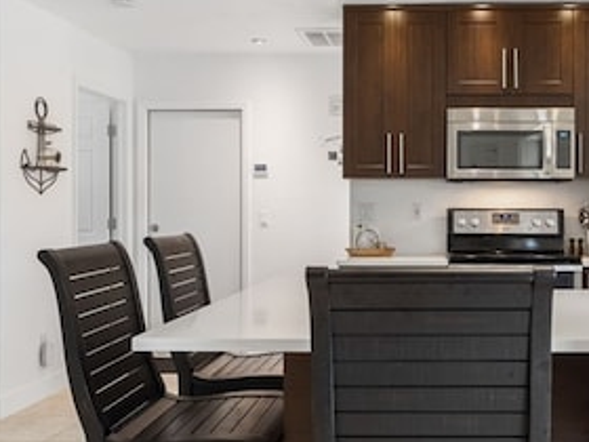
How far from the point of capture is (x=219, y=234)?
6.26m

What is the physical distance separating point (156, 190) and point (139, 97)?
2.35 feet

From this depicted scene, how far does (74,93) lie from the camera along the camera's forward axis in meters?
5.44

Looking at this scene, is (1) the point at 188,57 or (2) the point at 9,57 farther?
(1) the point at 188,57

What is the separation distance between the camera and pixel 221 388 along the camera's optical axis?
2640 mm

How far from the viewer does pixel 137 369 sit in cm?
227

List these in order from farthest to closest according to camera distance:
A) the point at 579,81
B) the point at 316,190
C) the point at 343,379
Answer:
1. the point at 316,190
2. the point at 579,81
3. the point at 343,379

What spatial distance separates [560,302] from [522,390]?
908 millimetres

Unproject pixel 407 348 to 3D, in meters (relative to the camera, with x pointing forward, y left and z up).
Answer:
(1.44, -0.20, -0.23)

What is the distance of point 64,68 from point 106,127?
862 mm

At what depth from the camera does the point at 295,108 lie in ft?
20.1

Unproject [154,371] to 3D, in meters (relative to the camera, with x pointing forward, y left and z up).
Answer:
(2.35, 0.39, -0.43)

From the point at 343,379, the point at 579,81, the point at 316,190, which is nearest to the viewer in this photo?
the point at 343,379

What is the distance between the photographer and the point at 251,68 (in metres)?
6.19

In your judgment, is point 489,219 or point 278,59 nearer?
point 489,219

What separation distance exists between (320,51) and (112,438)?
447 cm

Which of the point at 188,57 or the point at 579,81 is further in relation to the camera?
the point at 188,57

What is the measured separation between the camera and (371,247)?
5083 millimetres

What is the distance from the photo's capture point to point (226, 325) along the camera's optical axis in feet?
6.27

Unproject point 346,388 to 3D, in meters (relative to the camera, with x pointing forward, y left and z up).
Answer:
(1.48, -0.10, -0.31)

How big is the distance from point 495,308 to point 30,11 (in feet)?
13.8

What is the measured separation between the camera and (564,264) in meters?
4.36

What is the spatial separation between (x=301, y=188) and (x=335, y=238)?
0.46 metres
